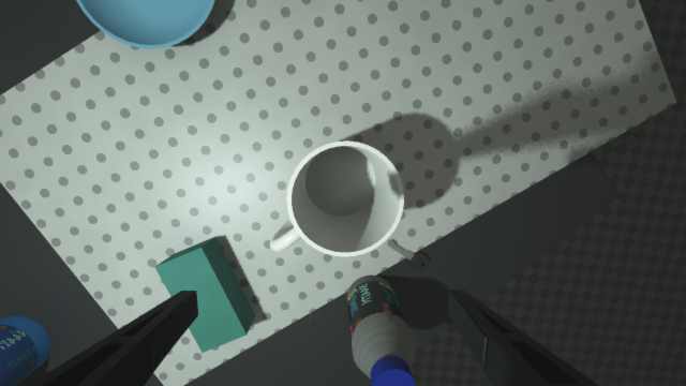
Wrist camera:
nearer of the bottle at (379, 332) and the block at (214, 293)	the bottle
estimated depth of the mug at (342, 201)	31 centimetres
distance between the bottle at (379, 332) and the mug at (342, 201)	13 centimetres
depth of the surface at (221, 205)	31 centimetres
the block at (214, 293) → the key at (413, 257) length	21 centimetres
